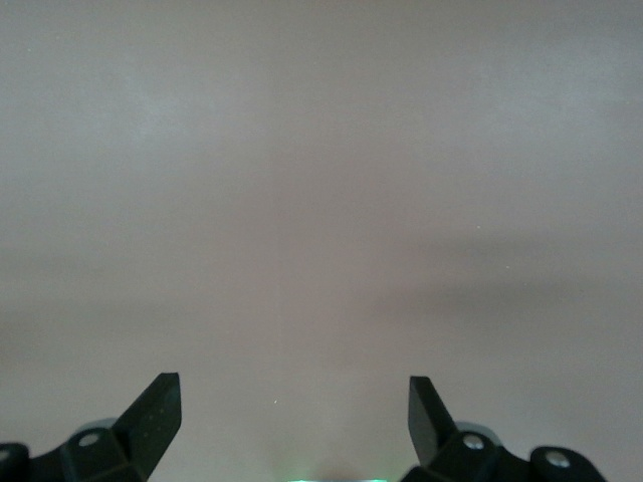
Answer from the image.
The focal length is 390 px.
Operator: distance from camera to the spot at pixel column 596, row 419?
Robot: Its depth is about 25.6 inches.
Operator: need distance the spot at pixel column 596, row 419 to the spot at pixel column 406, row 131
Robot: Straight line: 22.8 inches.
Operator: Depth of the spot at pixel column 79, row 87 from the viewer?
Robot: Somewhere near 21.1 inches.
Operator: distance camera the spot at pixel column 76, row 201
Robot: Depth: 22.4 inches.
